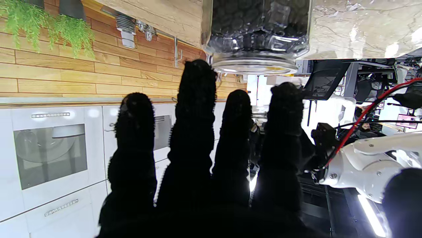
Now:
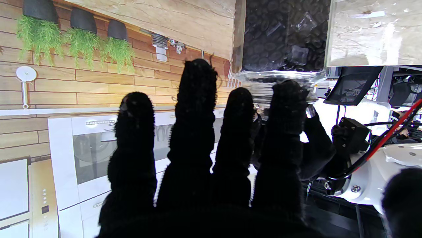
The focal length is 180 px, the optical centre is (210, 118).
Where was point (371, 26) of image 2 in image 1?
[347, 9]
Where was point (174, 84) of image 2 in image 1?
[144, 74]
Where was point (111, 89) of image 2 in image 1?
[65, 76]
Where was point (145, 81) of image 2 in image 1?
[109, 69]
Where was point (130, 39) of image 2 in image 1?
[88, 19]
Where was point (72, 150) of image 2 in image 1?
[12, 149]
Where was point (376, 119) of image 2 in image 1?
[344, 114]
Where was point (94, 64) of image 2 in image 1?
[41, 46]
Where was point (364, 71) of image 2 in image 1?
[333, 67]
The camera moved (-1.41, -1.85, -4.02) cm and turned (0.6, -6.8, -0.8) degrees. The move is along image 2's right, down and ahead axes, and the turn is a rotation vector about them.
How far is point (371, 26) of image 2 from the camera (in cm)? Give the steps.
In image 1: (347, 9)
Lens distortion: small
Corrected for the turn = (347, 9) rotated by (-0.6, 6.8, 0.8) degrees = (385, 2)
Shift in y = 2 - 26 = -24 px
Pixels from centre = 2 - 118 = -116 px
Depth = (focal length * move down - pixels from centre * move ahead) / shift = (180 * (-1.85) - (-116) * (-4.02)) / (-24) = (-333 - 466.32) / (-24) = -799.32 / (-24) = 33.3 cm
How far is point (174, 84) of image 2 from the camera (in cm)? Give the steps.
In image 1: (144, 74)
Lens distortion: small
Corrected for the turn = (144, 74) rotated by (-0.6, 6.8, 0.8) degrees = (168, 77)
Shift in y = 77 - 84 = -7 px, too small to triangulate
Depth: about 68.4 cm
